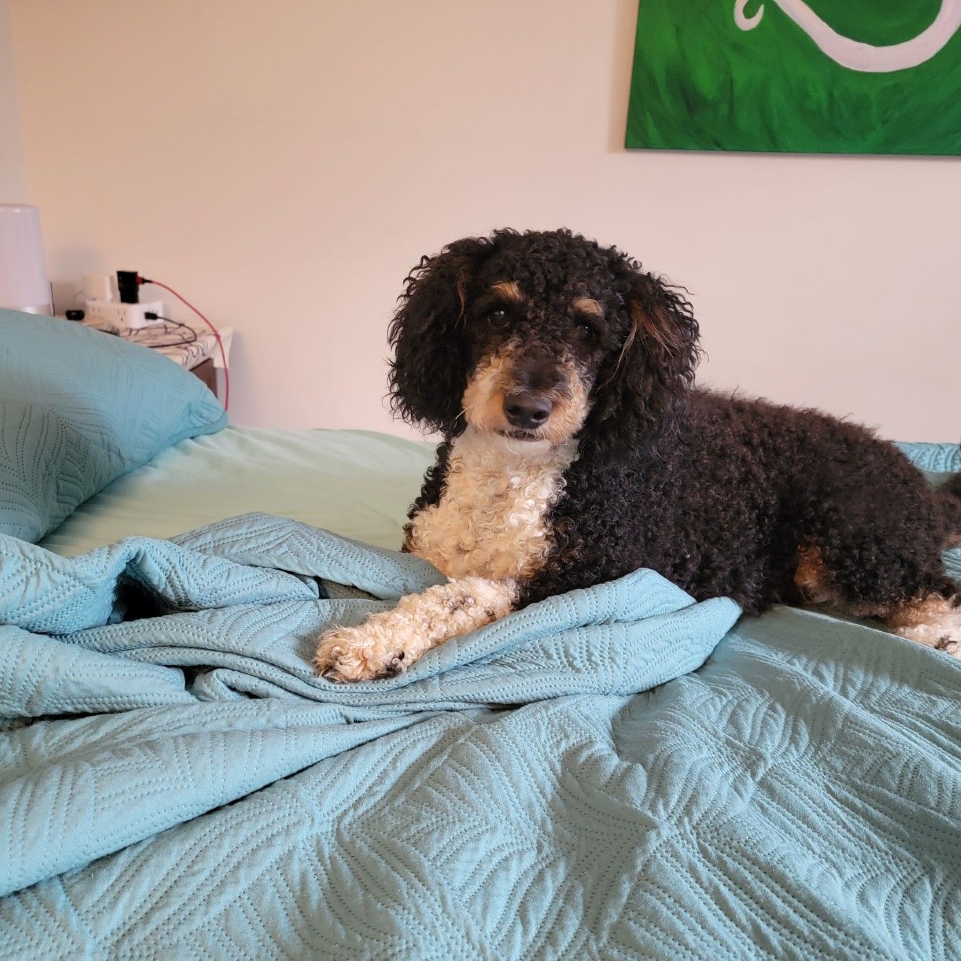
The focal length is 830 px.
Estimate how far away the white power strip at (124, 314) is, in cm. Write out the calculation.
Edge pixels: (85, 315), (163, 317)
Real size ≈ 26.5 cm
Size in the image = √((163 - 85)² + (317 - 315)²) = 78 px
Distance from the camera = focal length × real size / size in the image = 830 × 26.5 / 78 = 282.0 cm
